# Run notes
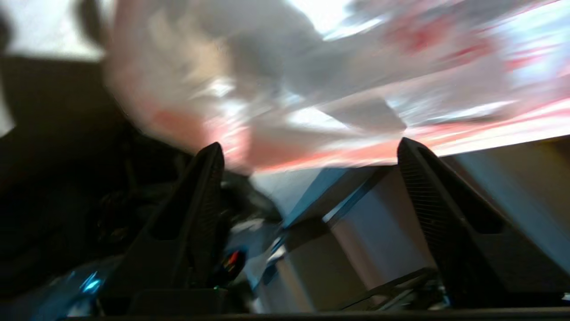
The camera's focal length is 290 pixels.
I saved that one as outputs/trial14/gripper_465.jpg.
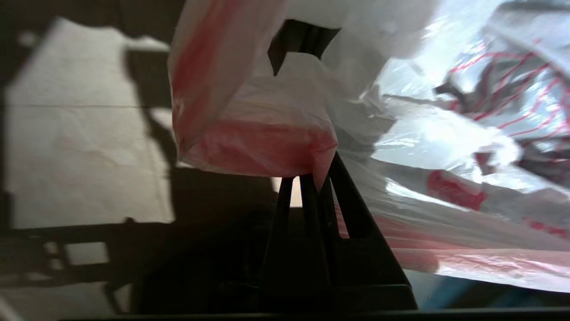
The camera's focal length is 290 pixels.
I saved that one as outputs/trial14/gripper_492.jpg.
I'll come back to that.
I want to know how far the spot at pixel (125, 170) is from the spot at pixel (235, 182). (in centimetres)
A string stretched from the spot at pixel (125, 170) to the spot at pixel (235, 182) would measure 18.4 centimeters.
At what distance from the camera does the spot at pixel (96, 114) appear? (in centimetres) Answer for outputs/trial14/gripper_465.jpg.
The camera is separated from the spot at pixel (96, 114) by 45.4 centimeters.
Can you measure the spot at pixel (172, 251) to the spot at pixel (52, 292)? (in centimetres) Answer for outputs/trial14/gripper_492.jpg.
The distance separating the spot at pixel (172, 251) and the spot at pixel (52, 292) is roughly 29.0 centimeters.
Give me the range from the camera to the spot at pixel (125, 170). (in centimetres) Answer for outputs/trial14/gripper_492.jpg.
Seen from the camera, the spot at pixel (125, 170) lies at a depth of 47.8 centimeters.
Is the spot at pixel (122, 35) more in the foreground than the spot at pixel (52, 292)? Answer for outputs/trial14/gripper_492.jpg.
yep
